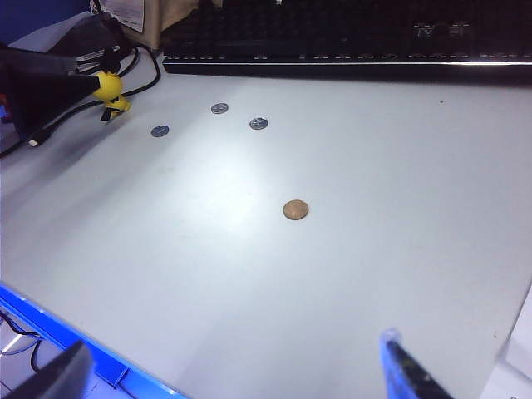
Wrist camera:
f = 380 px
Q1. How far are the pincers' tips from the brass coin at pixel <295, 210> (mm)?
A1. Measured at the fingertips, my distance to the brass coin at pixel <295, 210> is 205 millimetres.

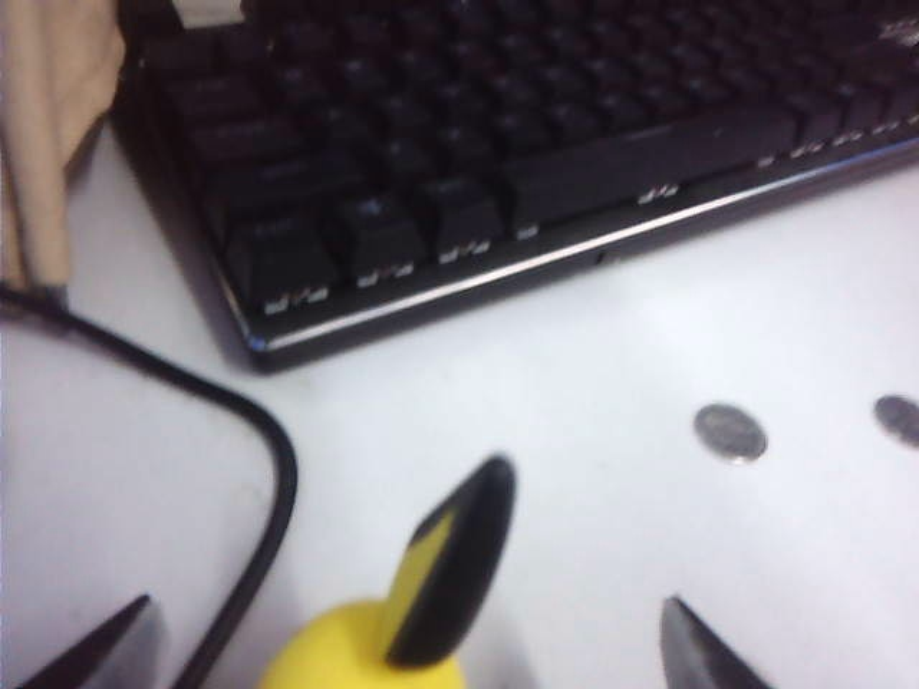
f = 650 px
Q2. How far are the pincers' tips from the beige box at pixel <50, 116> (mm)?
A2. Measured at the fingertips, my distance to the beige box at pixel <50, 116> is 139 millimetres.

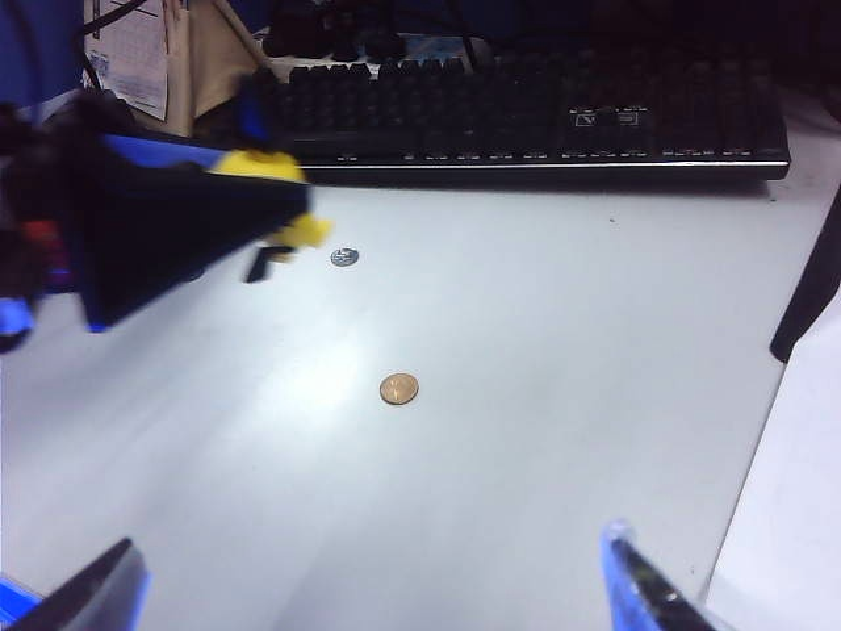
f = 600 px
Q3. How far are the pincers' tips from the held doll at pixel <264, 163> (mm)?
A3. Measured at the fingertips, my distance to the held doll at pixel <264, 163> is 160 millimetres.

